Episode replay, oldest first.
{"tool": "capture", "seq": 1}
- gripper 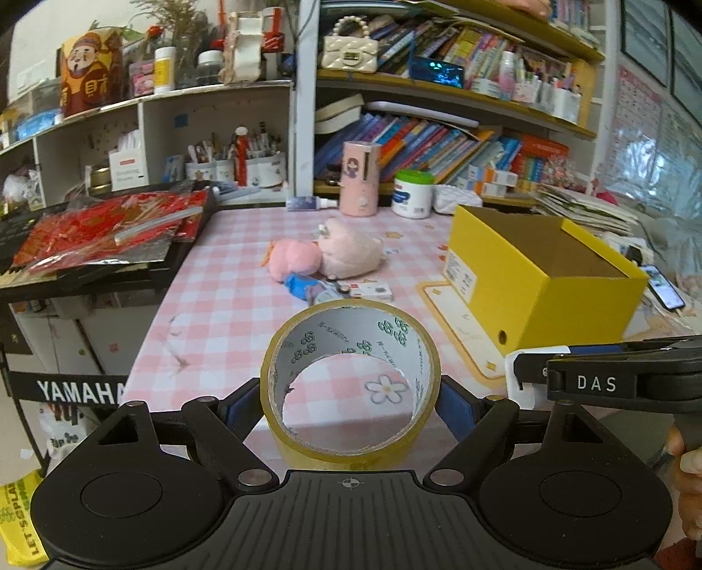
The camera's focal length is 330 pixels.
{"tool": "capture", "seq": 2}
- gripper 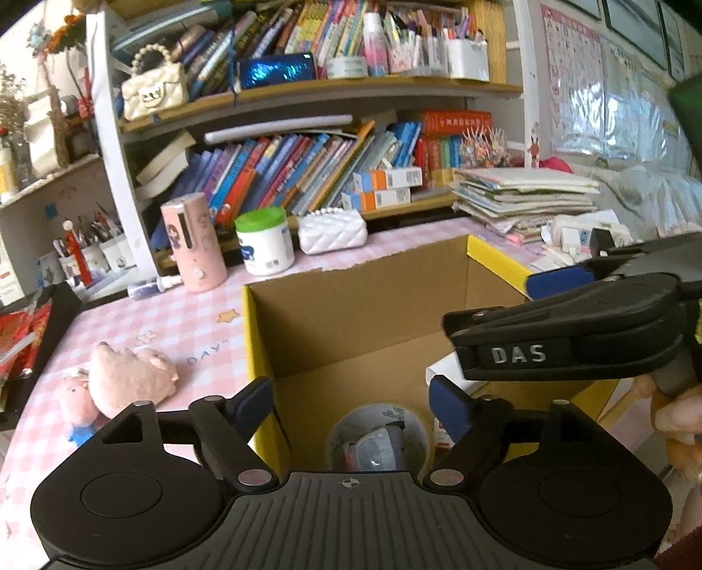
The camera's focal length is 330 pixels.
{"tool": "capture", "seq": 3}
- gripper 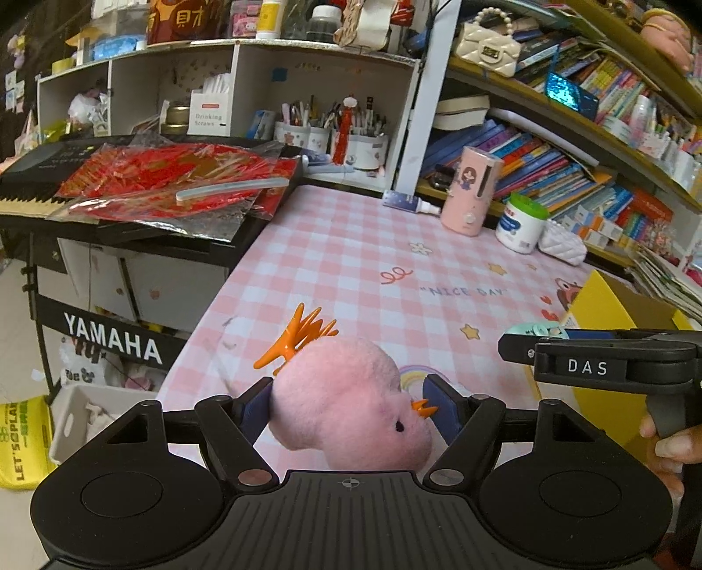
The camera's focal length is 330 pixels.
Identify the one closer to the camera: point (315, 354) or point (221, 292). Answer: Point (315, 354).
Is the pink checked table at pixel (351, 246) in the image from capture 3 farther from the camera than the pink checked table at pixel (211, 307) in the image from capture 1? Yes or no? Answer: Yes.
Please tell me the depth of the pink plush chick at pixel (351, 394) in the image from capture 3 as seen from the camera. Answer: 12.0 cm.
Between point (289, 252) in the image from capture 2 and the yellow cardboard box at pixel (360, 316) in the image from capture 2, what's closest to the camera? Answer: The yellow cardboard box at pixel (360, 316) in the image from capture 2.
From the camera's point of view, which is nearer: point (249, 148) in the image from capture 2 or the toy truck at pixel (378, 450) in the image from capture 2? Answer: The toy truck at pixel (378, 450) in the image from capture 2.
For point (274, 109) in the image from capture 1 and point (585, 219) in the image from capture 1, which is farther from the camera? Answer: Point (274, 109) in the image from capture 1.
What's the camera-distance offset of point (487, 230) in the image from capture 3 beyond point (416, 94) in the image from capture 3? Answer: 11.8 cm.
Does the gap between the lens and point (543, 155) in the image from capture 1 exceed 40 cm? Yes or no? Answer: Yes.
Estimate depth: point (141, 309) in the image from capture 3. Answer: 102.9 cm.
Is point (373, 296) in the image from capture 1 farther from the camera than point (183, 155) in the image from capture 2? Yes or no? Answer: No.
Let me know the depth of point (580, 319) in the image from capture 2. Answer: 8.0 cm.
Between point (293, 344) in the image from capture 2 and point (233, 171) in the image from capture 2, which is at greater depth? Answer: Point (233, 171) in the image from capture 2.
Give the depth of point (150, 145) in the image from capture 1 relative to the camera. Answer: 66.6 cm.
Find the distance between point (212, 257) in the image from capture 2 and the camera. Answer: 52.6 cm.
